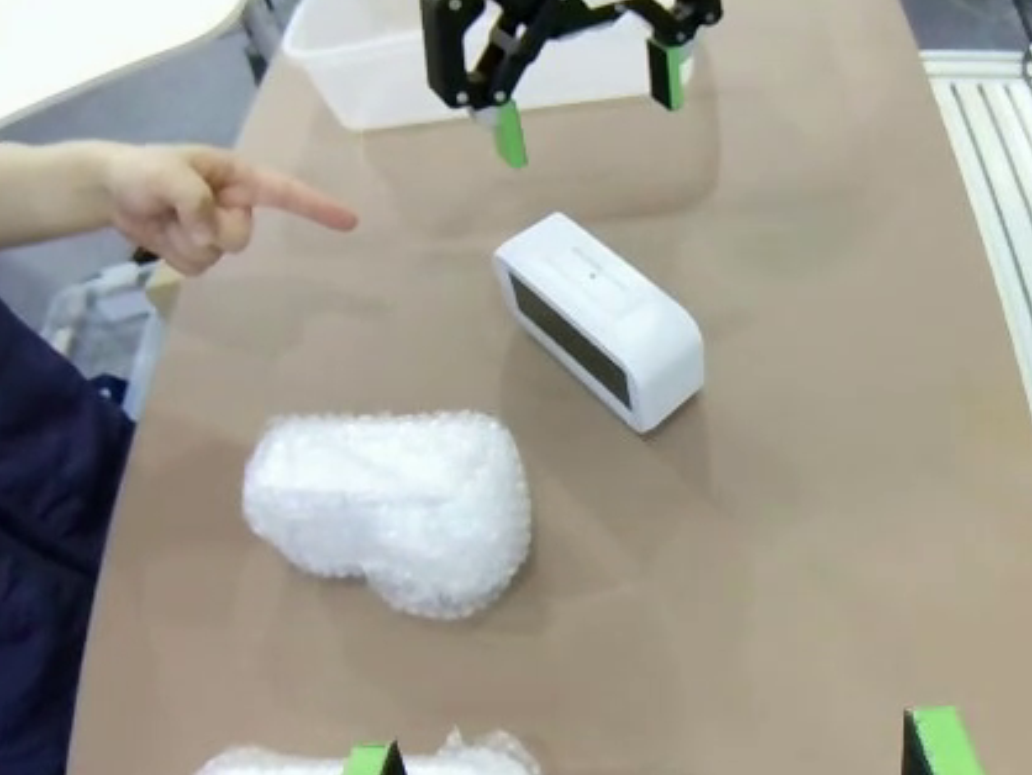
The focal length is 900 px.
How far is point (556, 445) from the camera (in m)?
0.53
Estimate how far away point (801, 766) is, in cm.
42.9
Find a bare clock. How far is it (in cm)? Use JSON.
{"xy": [596, 319], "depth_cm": 47.4}
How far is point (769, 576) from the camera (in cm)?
47.7
